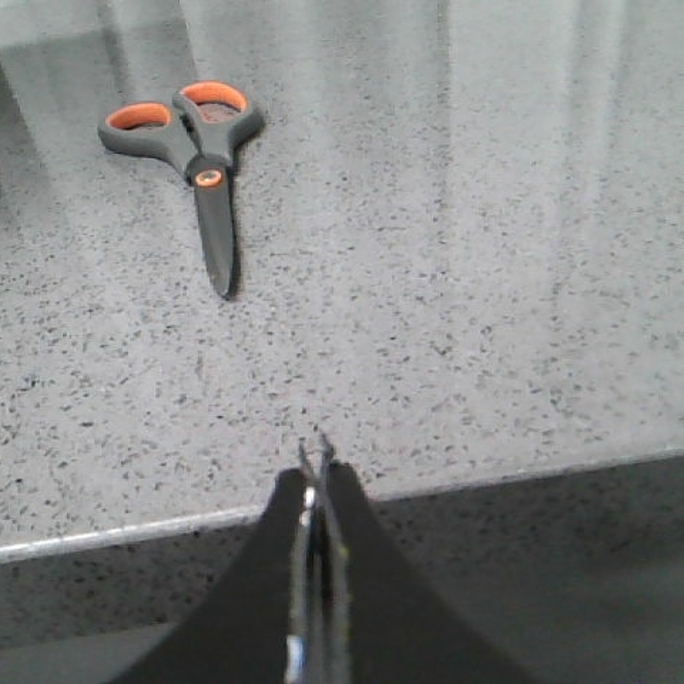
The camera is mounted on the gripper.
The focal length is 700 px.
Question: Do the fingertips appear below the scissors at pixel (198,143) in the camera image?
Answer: yes

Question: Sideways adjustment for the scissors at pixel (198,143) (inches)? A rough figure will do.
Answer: left: 2 inches

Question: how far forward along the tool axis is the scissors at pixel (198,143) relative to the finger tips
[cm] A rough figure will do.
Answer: around 24 centimetres

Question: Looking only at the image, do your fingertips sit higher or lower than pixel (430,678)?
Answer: higher

